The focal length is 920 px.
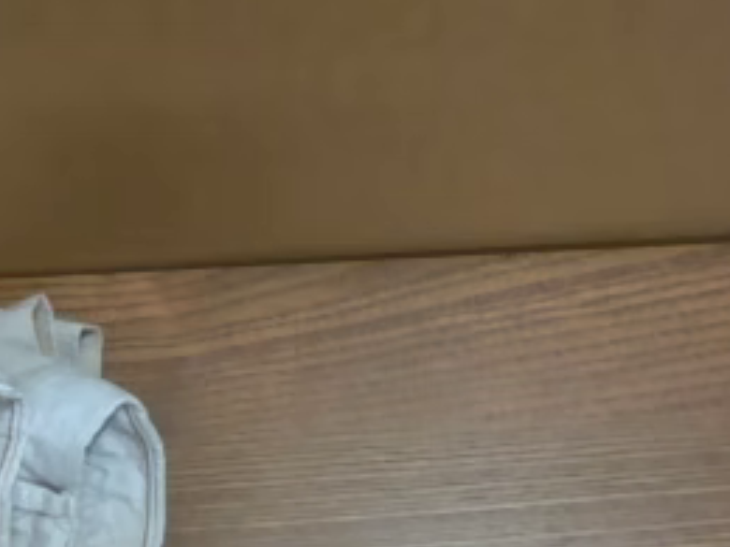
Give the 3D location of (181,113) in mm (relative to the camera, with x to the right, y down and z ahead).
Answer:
(-68, -58, 330)

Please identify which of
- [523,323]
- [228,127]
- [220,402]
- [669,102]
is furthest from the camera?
[523,323]

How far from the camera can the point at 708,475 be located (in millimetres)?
417

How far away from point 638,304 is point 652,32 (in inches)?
6.15

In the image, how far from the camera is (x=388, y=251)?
44.4cm

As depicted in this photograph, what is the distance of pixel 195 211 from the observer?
0.39 meters

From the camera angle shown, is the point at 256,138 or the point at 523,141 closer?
the point at 256,138

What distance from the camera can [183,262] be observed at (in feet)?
1.40

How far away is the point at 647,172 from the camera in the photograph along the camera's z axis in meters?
0.41

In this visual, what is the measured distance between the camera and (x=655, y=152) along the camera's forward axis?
40.1 cm

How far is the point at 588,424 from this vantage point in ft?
1.38

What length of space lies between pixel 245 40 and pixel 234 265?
154mm

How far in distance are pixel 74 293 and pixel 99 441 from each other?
9.1 cm

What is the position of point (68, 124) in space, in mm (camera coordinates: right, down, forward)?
(-109, -55, 325)

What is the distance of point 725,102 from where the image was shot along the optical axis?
0.38 metres

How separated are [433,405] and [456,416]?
0.01 metres

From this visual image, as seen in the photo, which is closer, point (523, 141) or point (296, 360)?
point (523, 141)

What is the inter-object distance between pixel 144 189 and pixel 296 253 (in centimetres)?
9.1

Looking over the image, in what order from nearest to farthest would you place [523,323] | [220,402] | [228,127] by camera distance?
1. [228,127]
2. [220,402]
3. [523,323]

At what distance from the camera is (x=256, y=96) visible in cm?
32.7

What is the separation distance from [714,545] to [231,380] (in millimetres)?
214

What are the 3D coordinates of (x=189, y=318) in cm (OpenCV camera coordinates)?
(-8.2, 2.1, 41.9)

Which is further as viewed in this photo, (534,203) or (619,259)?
(619,259)
